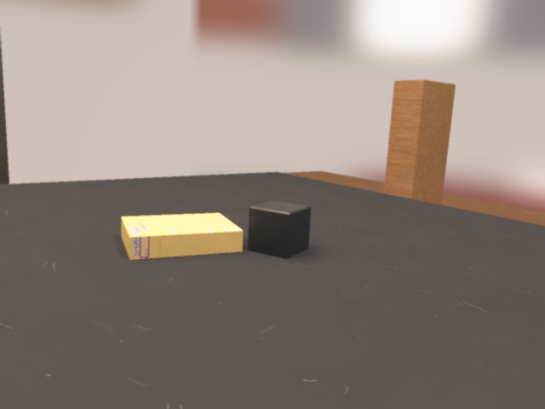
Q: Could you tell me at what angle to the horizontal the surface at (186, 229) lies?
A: Approx. 1°
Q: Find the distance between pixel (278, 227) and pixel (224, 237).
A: Approx. 5.5 cm
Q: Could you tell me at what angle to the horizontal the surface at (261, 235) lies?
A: Approx. 90°
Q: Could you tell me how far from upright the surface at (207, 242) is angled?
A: Approx. 0°
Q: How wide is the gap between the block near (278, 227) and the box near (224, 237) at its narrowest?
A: Approx. 0.7 cm
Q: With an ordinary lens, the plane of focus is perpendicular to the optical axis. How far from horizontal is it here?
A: Approx. 79°
